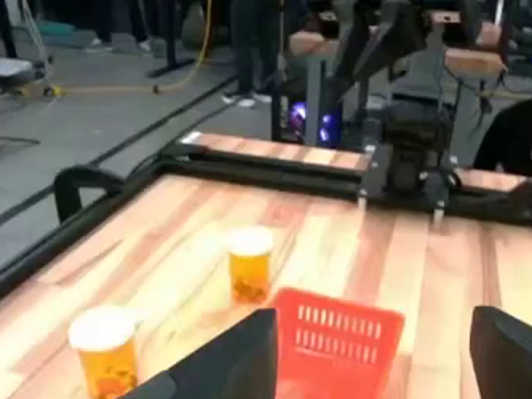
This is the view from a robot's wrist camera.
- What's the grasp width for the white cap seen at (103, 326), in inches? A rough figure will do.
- It measures about 2 in.
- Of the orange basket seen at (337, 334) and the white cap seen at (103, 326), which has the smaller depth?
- Going with the white cap.
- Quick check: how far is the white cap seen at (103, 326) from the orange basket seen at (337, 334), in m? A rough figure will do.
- 0.19 m or so.
